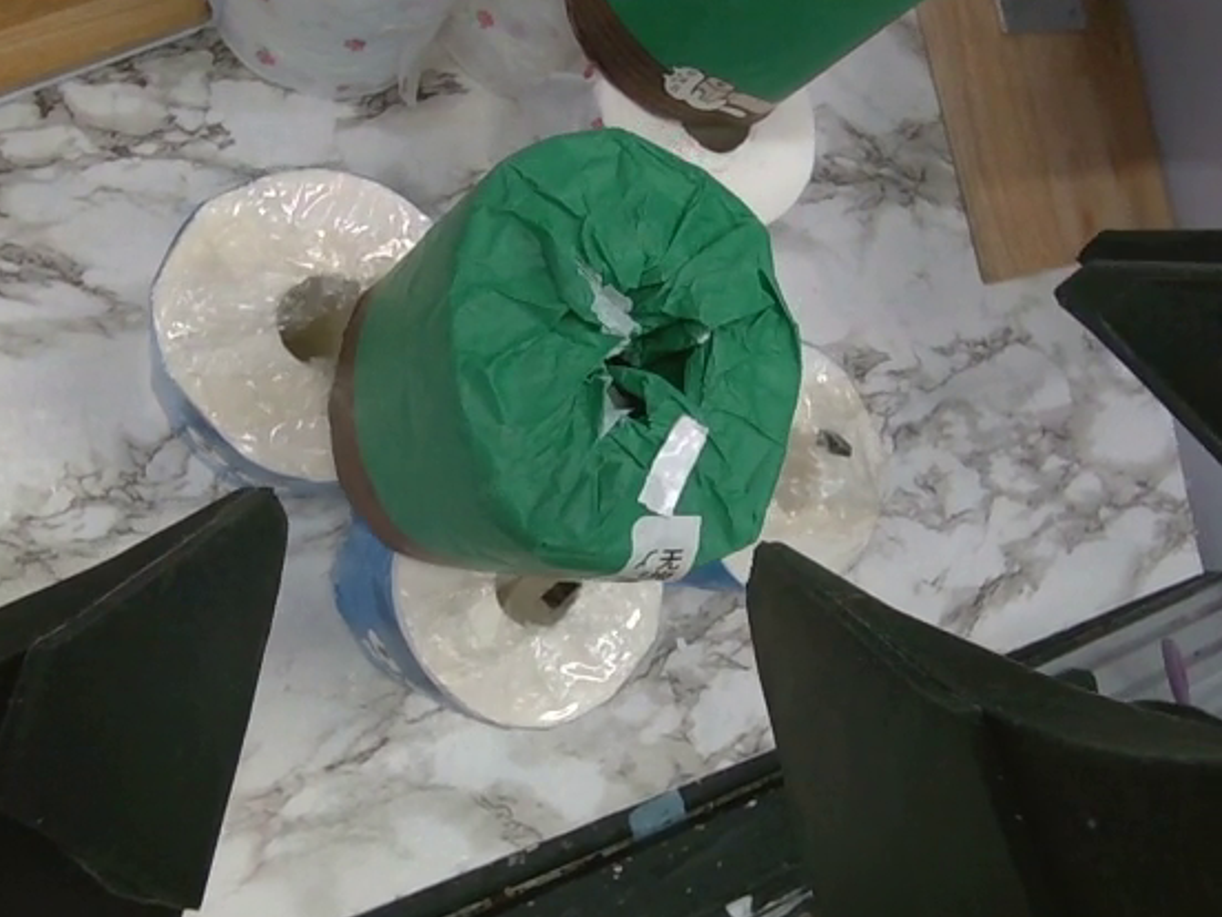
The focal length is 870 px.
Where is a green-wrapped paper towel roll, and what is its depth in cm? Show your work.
Position in the image: (563, 399)
Edges: (558, 572), (575, 136)
Span in the image = √((575 - 558)² + (572 - 136)²) = 436 px
True span ≈ 10.7 cm
Depth = focal length · true span / span in the image = 870 · 10.7 / 436 = 21.4 cm
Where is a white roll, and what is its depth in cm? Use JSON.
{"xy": [769, 169], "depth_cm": 37.2}
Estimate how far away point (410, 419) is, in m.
0.222
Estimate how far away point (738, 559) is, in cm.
35.9
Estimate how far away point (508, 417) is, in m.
0.195
